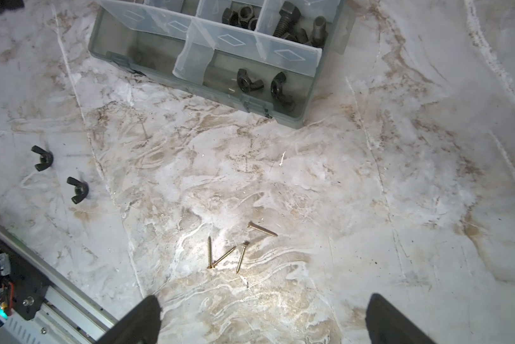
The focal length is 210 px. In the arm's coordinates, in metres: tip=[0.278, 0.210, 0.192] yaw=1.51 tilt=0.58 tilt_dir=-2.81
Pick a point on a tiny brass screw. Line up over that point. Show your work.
Tiny brass screw: at (246, 243)
Spot straight below the gripper: (296, 236)
Error right in the image ≈ -0.064 m
Error up in the image ≈ -0.010 m
Image right, in the arm's axes = (cos(yaw), sin(yaw)) = (cos(1.51), sin(1.51)) = (0.061, 0.998)
Image up, in the arm's axes = (-sin(yaw), cos(yaw)) = (-0.998, 0.061)
Move = error right × image right + error up × image up = -0.064 × (0.061, 0.998) + (-0.010) × (-0.998, 0.061) = (0.006, -0.064) m
Target = tip + move = (0.278, 0.210) + (0.006, -0.064) = (0.284, 0.146) m
Distance to move = √(0.006² + (-0.064)²) = 0.064 m
Lined up already (within 0.02 m)? 0.064 ≥ 0.02, so no
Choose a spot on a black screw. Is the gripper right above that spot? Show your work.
Black screw: at (290, 12)
Spot straight below the gripper: (296, 236)
Error right in the image ≈ 0.000 m
Error up in the image ≈ 0.244 m
Image right, in the arm's axes = (cos(yaw), sin(yaw)) = (cos(1.51), sin(1.51)) = (0.061, 0.998)
Image up, in the arm's axes = (-sin(yaw), cos(yaw)) = (-0.998, 0.061)
Move = error right × image right + error up × image up = 0.000 × (0.061, 0.998) + 0.244 × (-0.998, 0.061) = (-0.244, 0.015) m
Target = tip + move = (0.278, 0.210) + (-0.244, 0.015) = (0.034, 0.225) m
Distance to move = √((-0.244)² + 0.015²) = 0.244 m
Lined up (within 0.02 m)? 0.244 ≥ 0.02, so no
